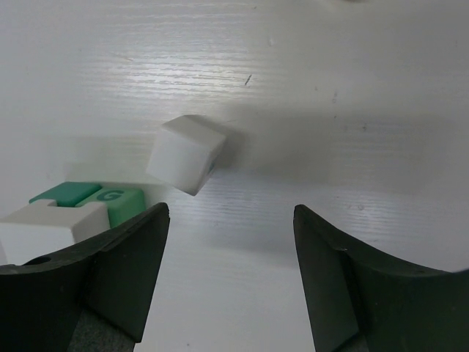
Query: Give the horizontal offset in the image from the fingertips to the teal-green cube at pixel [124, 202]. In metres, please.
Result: left: 0.064
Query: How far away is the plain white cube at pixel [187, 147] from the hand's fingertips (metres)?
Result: 0.039
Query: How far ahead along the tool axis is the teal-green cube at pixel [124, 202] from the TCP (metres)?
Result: 0.016
